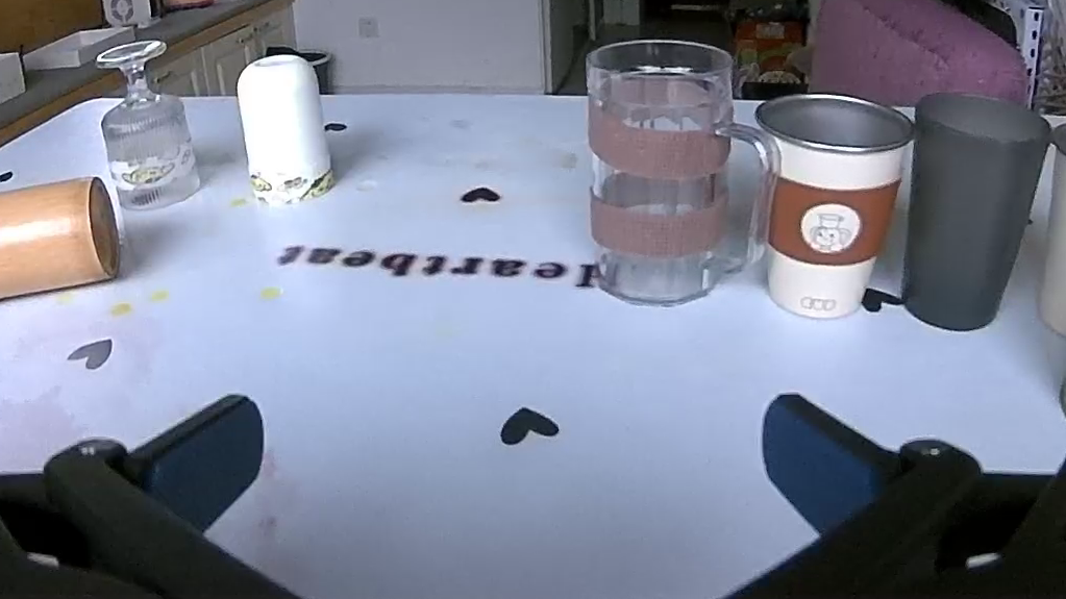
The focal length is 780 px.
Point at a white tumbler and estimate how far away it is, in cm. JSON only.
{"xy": [279, 100], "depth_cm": 50.9}
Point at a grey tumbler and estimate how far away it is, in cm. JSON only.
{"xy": [980, 151], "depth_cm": 30.6}
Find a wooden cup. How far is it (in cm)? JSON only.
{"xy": [53, 235], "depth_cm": 40.0}
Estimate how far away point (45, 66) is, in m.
2.001
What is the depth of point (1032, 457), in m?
0.261
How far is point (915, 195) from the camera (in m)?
0.347
